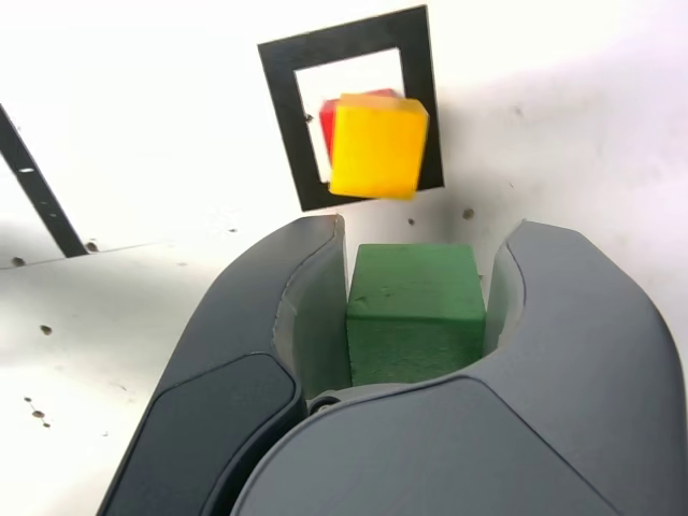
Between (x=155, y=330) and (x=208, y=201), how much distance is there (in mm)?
132

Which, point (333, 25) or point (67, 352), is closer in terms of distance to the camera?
point (333, 25)

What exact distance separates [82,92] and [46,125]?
3.6 cm

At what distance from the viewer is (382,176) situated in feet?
0.637

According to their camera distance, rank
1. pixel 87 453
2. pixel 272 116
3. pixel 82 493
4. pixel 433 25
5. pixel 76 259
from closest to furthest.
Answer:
pixel 433 25, pixel 272 116, pixel 76 259, pixel 87 453, pixel 82 493

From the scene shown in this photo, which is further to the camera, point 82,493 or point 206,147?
point 82,493

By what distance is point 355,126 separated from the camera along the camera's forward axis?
18.5cm

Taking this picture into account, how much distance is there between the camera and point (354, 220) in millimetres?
292

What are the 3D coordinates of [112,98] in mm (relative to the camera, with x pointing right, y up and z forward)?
(-142, 100, 259)

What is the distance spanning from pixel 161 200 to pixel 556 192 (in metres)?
0.268

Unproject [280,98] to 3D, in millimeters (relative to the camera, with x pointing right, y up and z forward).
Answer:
(-37, 98, 255)

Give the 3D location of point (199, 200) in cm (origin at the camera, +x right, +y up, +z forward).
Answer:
(-9.8, 4.0, 29.0)

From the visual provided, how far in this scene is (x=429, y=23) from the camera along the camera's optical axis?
0.232m

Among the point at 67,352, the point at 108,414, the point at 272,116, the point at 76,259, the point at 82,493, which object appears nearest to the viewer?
the point at 272,116

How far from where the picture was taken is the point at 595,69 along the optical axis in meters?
0.239

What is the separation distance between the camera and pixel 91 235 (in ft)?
1.011

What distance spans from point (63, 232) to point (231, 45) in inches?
7.40

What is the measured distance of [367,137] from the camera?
18.6 centimetres

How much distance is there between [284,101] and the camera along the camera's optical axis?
0.256 m

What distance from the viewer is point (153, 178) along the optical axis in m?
0.284

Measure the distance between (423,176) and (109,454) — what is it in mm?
427

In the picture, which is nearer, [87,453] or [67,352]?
[67,352]

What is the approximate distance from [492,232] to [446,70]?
11.3 centimetres
